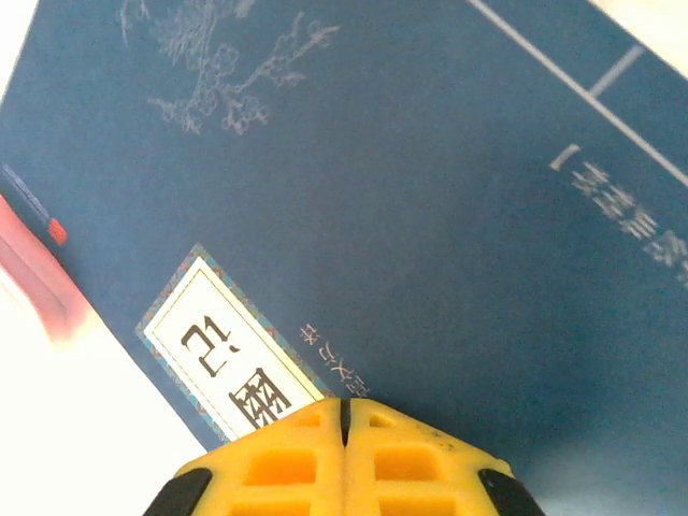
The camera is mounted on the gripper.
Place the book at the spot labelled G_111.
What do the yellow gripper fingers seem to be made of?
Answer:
Plastic or rubber
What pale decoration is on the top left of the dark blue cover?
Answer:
Flowering branches
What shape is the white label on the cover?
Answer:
It is a rectangle with a patterned border.
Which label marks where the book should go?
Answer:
G_111
How far away does the dark blue book at (430,194) sit from the point where this was shot?
Answer:
About 8.5 cm
